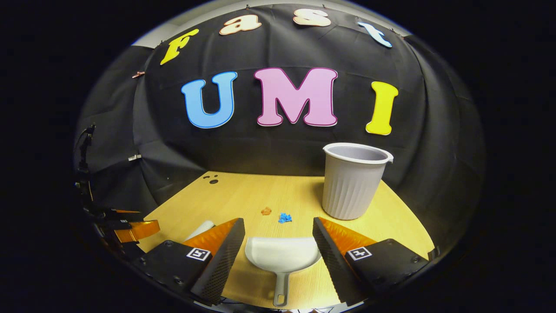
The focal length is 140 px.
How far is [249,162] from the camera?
28.20 inches

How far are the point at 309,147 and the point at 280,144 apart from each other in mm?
138

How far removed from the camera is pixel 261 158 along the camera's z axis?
2.285 feet

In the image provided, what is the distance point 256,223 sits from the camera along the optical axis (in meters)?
0.41

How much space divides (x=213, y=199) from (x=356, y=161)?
0.55 meters

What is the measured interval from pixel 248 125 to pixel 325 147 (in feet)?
1.21

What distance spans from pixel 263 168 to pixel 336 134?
16.17 inches

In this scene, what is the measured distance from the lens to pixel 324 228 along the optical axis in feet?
0.37

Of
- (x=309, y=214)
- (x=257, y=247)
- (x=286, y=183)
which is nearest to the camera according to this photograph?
(x=257, y=247)

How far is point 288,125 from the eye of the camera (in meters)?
0.61

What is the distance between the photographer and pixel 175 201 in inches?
18.89

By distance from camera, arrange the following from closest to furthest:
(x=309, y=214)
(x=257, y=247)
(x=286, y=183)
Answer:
(x=257, y=247) → (x=309, y=214) → (x=286, y=183)

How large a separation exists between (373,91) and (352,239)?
2.319ft

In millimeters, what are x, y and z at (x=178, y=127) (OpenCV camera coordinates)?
(-582, -214, 637)

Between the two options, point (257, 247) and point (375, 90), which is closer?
point (257, 247)

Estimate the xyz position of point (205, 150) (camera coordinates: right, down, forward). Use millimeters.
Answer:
(-408, -62, 701)

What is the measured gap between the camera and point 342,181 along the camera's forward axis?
358 millimetres

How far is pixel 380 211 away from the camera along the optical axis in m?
0.40

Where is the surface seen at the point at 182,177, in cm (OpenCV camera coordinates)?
(-61.3, 12.7, 72.4)

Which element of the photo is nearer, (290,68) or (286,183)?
(290,68)

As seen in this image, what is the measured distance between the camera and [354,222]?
1.236 feet

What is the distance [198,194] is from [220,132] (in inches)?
14.34
